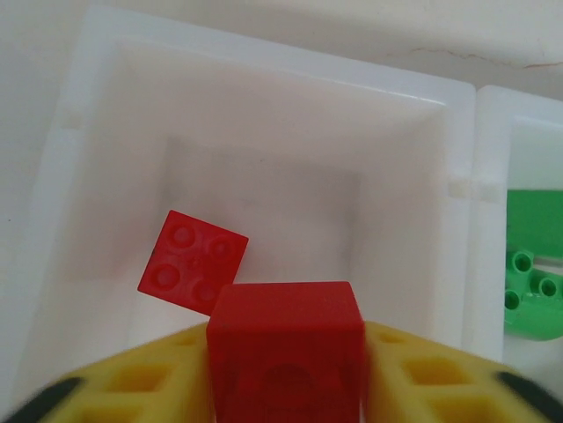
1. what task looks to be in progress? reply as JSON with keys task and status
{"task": "sorting toy bricks into bins by color", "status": "a brick is held over a bin"}
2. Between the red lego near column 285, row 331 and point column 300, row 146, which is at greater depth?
point column 300, row 146
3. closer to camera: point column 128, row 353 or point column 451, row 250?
point column 128, row 353
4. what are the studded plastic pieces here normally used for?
building toy models
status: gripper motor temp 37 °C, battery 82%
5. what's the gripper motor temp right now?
The gripper motor is at 37 °C.
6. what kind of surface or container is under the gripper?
It's over an open white plastic bin, with another bin right beside it.
